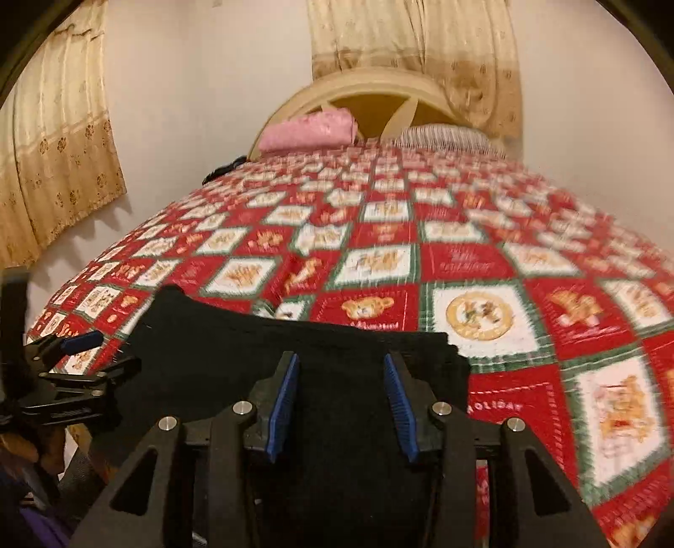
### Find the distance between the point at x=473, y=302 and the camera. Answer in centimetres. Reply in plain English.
17.7cm.

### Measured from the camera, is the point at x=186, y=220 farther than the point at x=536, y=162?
No.

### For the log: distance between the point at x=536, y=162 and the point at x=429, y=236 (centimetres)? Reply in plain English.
Looks like 183.6cm.

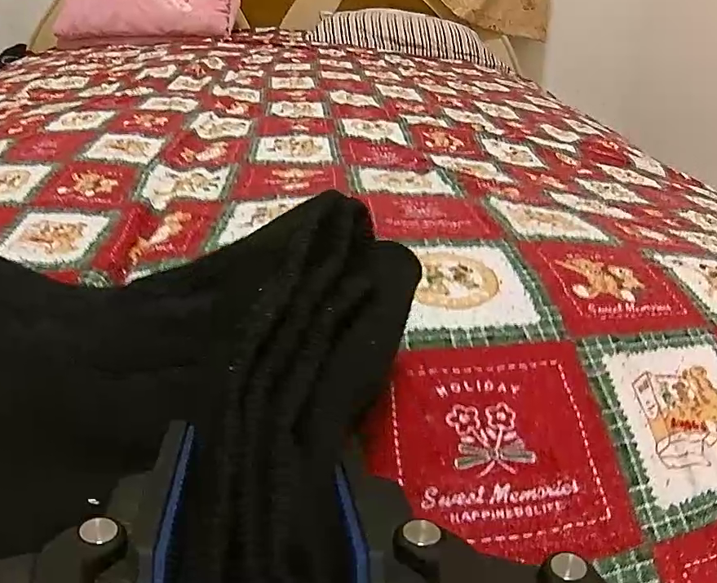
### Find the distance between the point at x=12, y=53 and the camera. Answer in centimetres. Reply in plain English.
146.0cm.

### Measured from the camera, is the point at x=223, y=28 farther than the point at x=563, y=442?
Yes.

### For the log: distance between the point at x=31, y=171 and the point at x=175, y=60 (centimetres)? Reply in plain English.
Looks like 70.6cm.

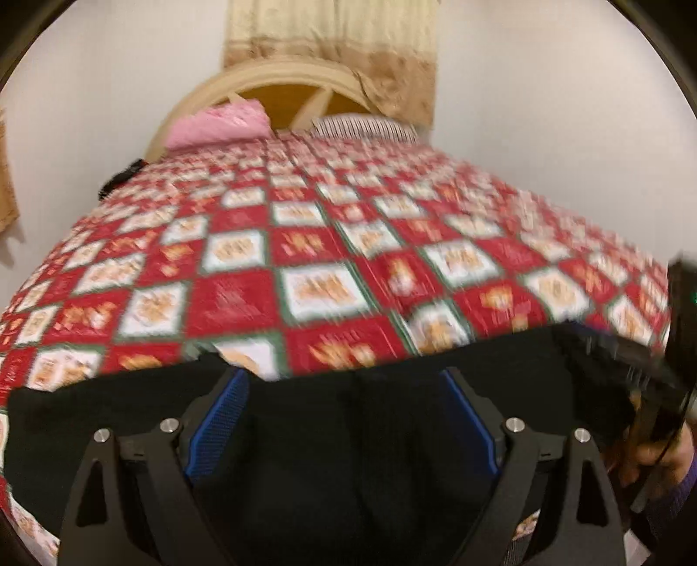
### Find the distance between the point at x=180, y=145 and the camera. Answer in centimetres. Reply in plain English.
101.0cm.

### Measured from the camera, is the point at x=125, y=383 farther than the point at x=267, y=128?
No.

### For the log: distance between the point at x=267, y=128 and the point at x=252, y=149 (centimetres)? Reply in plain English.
Looks like 35.8cm.

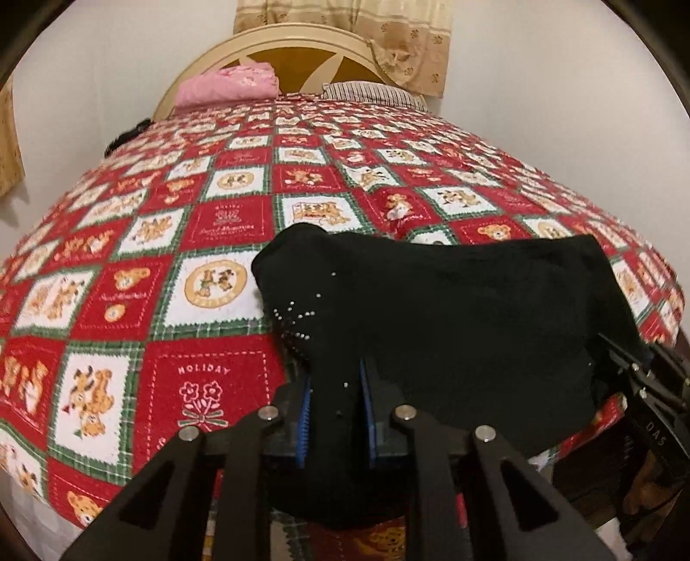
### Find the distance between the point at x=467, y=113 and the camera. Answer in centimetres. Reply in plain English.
151.9cm.

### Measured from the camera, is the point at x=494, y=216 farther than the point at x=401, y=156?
No.

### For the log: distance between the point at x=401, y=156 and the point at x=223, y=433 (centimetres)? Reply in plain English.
Looks like 47.9cm.

